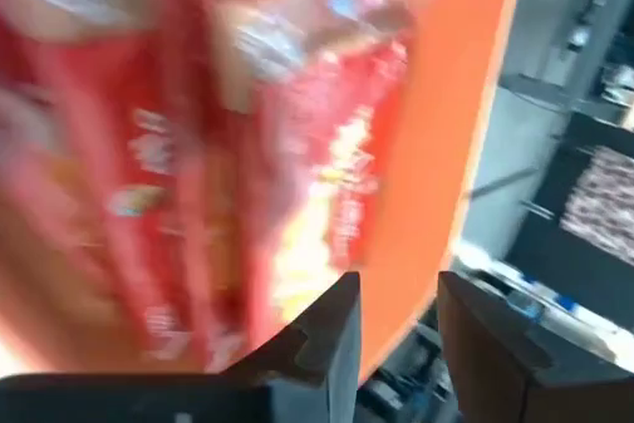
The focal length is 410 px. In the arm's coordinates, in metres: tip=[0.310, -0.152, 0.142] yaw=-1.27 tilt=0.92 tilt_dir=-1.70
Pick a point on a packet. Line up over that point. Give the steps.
Packet: at (87, 26)
Spot straight below the gripper: (259, 195)
Gap right in the picture ≈ -0.025 m
Gap up in the picture ≈ 0.056 m
Picture right, in the arm's axes = (cos(yaw), sin(yaw)) = (cos(-1.27), sin(-1.27)) = (0.296, -0.955)
Picture up, in the arm's axes = (-sin(yaw), cos(yaw)) = (0.955, 0.296)
Move = gap right × picture right + gap up × picture up = -0.025 × (0.296, -0.955) + 0.056 × (0.955, 0.296) = (0.046, 0.040) m
New position = tip + move = (0.310, -0.152) + (0.046, 0.040) = (0.356, -0.112) m
Length of the move = √(0.046² + 0.040²) = 0.061 m
Lined up before moving (within 0.02 m)? 0.061 ≥ 0.02, so no
